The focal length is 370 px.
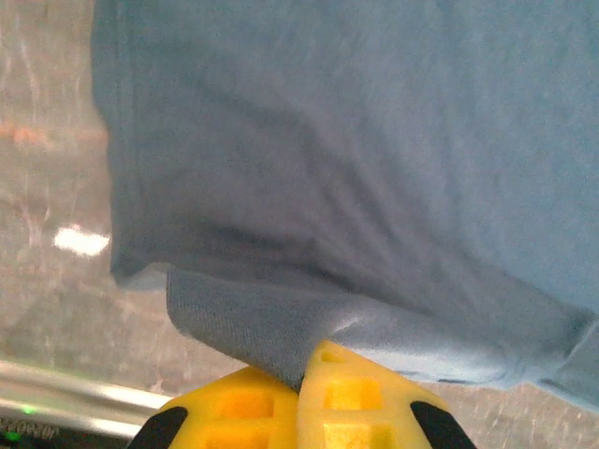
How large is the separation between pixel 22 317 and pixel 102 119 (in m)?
0.12

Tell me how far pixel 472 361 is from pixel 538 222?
4.44 inches

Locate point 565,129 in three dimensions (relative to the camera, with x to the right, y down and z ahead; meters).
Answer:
(0.183, -0.065, 0.247)

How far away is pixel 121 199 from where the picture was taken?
0.19 metres

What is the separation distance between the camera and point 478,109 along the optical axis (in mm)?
227

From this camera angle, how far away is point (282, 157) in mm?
207

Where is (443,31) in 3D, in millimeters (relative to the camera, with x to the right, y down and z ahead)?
(85, -111, 208)

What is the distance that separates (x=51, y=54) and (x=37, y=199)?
7.0cm

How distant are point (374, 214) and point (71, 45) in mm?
182

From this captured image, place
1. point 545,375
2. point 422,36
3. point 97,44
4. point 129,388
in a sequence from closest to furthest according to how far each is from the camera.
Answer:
point 97,44
point 422,36
point 129,388
point 545,375

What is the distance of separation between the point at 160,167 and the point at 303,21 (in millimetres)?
107

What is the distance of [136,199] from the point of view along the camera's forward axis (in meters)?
0.20

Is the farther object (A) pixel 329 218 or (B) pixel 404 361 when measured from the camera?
(B) pixel 404 361

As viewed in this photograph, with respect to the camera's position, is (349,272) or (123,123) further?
(349,272)

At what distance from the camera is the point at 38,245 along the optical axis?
191mm

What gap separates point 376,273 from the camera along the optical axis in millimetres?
240

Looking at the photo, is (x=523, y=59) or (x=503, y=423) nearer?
(x=523, y=59)

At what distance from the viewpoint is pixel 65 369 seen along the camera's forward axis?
21.4 centimetres

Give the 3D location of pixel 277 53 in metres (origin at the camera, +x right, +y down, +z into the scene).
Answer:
(-0.009, -0.090, 0.191)

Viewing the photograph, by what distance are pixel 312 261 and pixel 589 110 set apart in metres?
0.21

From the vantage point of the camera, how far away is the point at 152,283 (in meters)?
0.21

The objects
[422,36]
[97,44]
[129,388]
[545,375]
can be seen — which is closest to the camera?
[97,44]

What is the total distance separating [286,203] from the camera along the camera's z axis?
0.703ft
